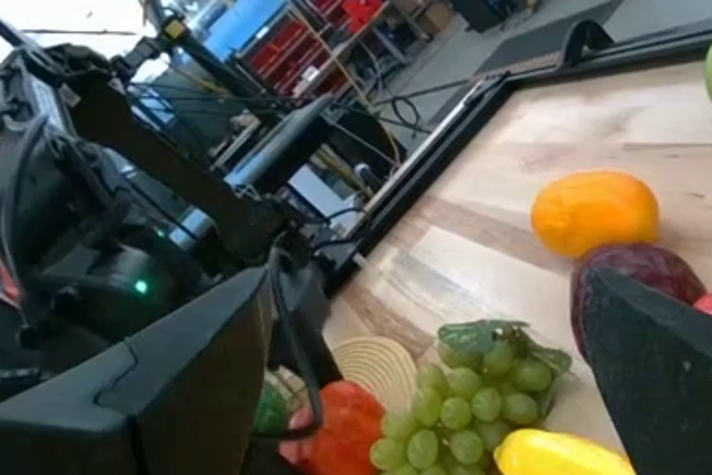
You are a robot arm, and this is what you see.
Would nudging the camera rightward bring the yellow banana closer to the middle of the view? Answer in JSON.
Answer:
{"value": "yes"}
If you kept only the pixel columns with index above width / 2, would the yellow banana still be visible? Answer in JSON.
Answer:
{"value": "yes"}
